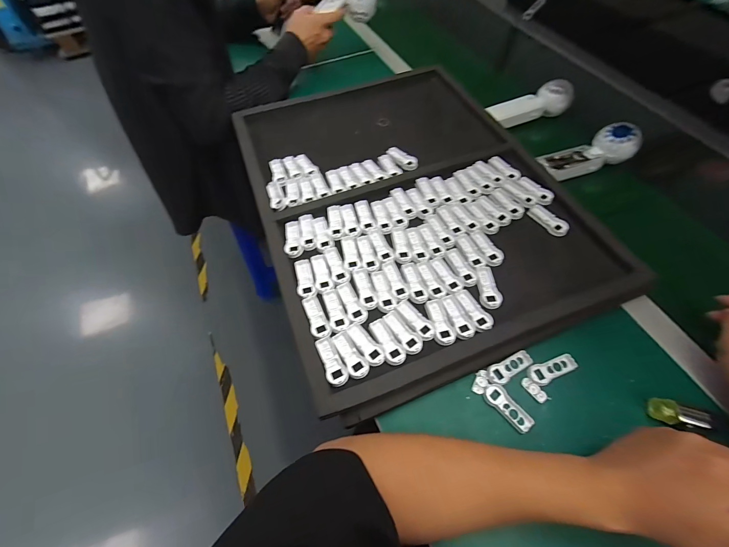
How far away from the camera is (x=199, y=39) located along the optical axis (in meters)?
0.507

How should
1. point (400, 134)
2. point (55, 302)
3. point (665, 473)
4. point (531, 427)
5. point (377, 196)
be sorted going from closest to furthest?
point (665, 473)
point (531, 427)
point (377, 196)
point (400, 134)
point (55, 302)

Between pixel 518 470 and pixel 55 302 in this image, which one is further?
pixel 55 302

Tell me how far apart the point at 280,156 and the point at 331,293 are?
0.272 meters

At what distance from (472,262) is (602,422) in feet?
0.729

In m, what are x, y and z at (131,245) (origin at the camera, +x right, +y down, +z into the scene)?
(-1.510, -0.181, 2.070)

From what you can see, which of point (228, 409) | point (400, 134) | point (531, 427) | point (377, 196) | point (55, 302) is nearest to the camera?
point (531, 427)

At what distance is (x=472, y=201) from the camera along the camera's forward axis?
1.536 feet

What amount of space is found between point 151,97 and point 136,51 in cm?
8.0

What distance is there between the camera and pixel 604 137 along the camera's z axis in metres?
0.525

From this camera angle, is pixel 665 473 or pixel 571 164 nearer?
pixel 665 473

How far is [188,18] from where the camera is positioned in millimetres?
485

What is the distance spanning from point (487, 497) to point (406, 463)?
7.5cm

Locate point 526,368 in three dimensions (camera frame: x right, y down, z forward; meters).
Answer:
(0.191, 0.111, 0.375)

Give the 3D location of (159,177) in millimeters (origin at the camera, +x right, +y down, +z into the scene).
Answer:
(-476, -224, 743)

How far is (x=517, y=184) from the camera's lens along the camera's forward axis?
47.8cm

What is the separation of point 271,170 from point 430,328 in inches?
13.96

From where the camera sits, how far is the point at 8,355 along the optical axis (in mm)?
1513

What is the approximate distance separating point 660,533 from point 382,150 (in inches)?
20.95

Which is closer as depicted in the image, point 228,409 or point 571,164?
point 571,164

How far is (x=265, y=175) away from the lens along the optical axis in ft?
1.667

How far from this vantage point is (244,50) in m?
0.829

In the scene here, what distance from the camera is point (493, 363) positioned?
0.381m
